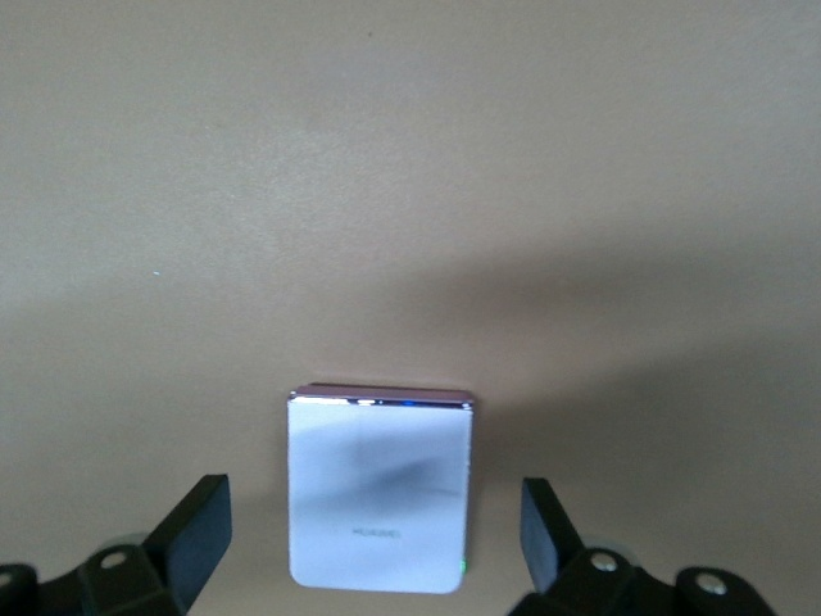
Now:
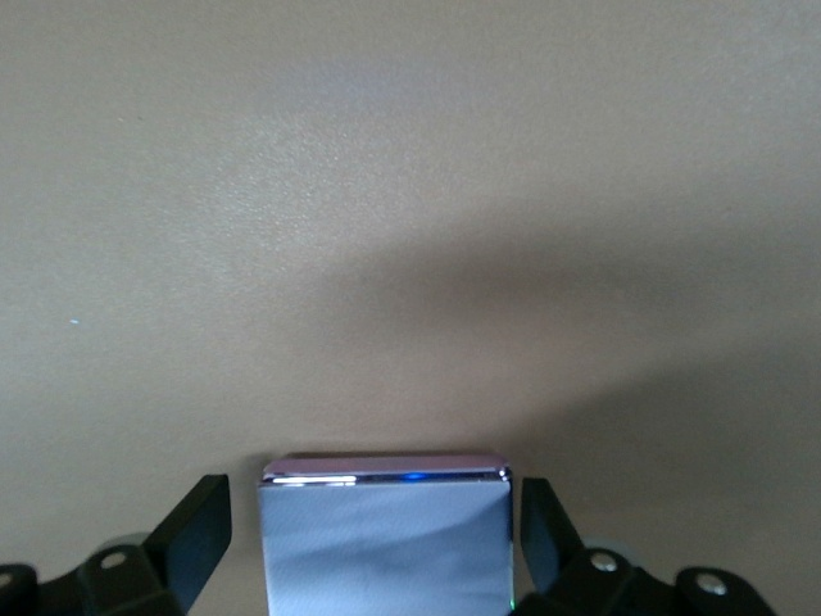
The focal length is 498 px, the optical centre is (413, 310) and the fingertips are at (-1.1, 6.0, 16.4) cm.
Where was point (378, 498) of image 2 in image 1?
[376, 418]
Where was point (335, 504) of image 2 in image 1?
[345, 419]
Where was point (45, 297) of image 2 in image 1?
[135, 253]
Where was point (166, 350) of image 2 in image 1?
[223, 300]
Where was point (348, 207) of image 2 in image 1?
[368, 203]
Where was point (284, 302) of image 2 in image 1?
[315, 269]
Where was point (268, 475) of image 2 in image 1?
[296, 393]
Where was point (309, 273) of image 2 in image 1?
[335, 250]
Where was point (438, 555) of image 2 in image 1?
[416, 466]
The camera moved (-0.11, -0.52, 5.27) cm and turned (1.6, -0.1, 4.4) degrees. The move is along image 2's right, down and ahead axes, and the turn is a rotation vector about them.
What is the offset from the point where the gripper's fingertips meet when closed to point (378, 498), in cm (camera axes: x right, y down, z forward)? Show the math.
In image 1: (376, 418)
Lens distortion: small
With the camera's turn undone = (376, 418) rotated by (-1.6, 0.1, -4.4) degrees = (386, 435)
Disparity in y = 435 − 498 = -63 px
Pixels from centre = 435 − 310 = 125 px
Depth = (focal length × move down − pixels from centre × move ahead) ÷ disparity = (498 × (-0.52) − 125 × 5.27) ÷ (-63) = (-258.96 − 658.75) ÷ (-63) = -917.71 ÷ (-63) = 14.6 cm
Right of the camera = (x − centre x) × depth ÷ focal length = (378 − 413) × 14.6 ÷ 498 = -1.0 cm
Down from the camera = (y − centre y) × depth ÷ focal length = (498 − 310) × 14.6 ÷ 498 = 5.5 cm
Offset = (right, down, depth) − fingertips = (-1.0, 5.5, 14.6) − (-1.1, 6.0, 16.4) = (0.1, -0.5, -1.8) cm
Is that point where the fingertips would close? yes
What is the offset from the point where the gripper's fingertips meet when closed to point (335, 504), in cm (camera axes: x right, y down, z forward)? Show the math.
In image 1: (345, 419)
Lens distortion: small
With the camera's turn undone = (345, 419) rotated by (-1.6, 0.1, -4.4) degrees = (355, 439)
Disparity in y = 439 − 504 = -65 px
Pixels from centre = 439 − 310 = 129 px
Depth = (focal length × move down − pixels from centre × move ahead) ÷ disparity = (498 × (-0.52) − 129 × 5.27) ÷ (-65) = (-258.96 − 679.83) ÷ (-65) = -938.79 ÷ (-65) = 14.4 cm
Right of the camera = (x − centre x) × depth ÷ focal length = (335 − 413) × 14.4 ÷ 498 = -2.3 cm
Down from the camera = (y − centre y) × depth ÷ focal length = (504 − 310) × 14.4 ÷ 498 = 5.6 cm
Offset = (right, down, depth) − fingertips = (-2.3, 5.6, 14.4) − (-1.1, 6.0, 16.4) = (-1.2, -0.4, -2.0) cm
Is that point where the fingertips would close? yes
